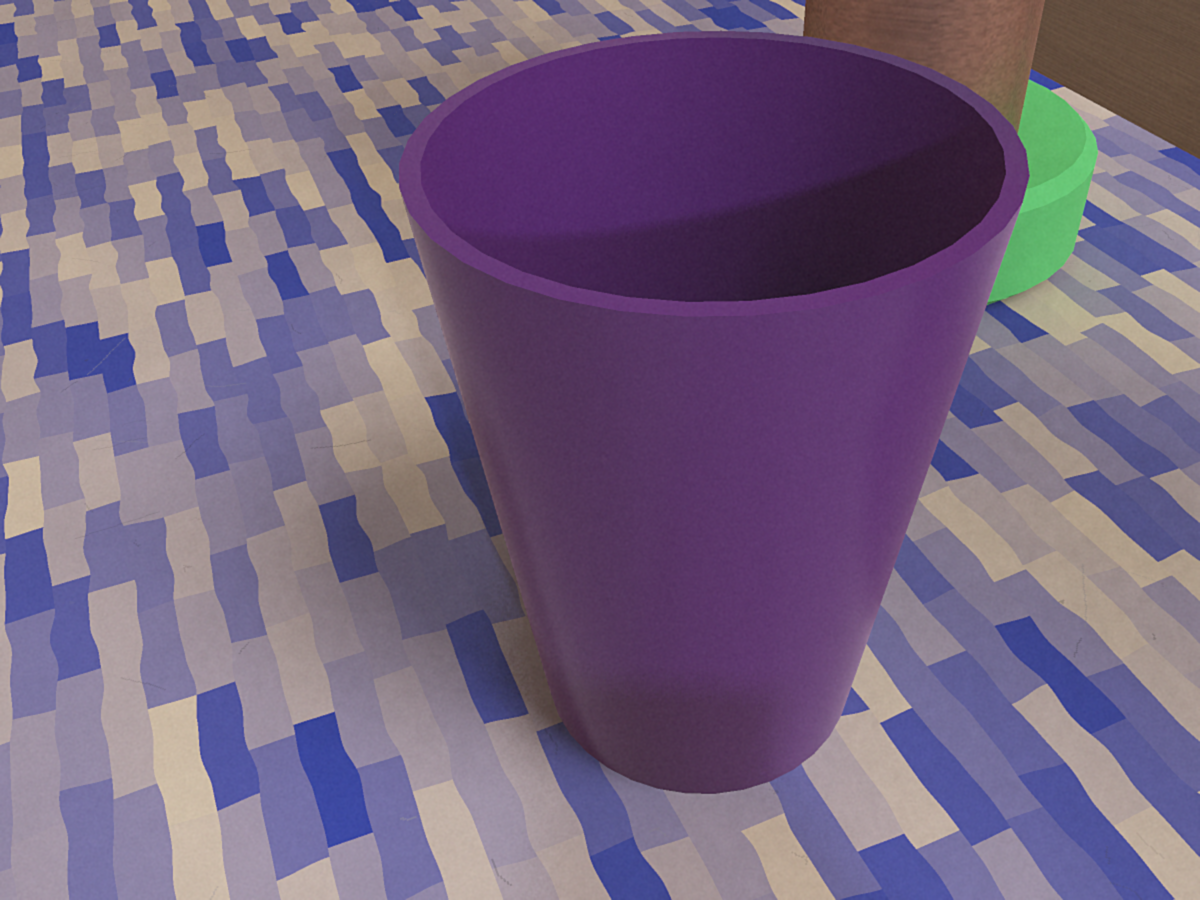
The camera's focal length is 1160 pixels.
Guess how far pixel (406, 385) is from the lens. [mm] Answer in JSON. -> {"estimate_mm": 314}
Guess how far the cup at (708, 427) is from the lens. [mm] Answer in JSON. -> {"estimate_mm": 143}
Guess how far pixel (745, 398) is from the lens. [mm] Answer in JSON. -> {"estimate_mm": 139}
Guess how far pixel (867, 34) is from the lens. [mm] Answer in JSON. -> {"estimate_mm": 304}
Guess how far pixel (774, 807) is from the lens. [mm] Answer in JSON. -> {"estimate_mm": 211}
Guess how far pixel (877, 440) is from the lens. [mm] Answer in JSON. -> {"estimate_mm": 153}
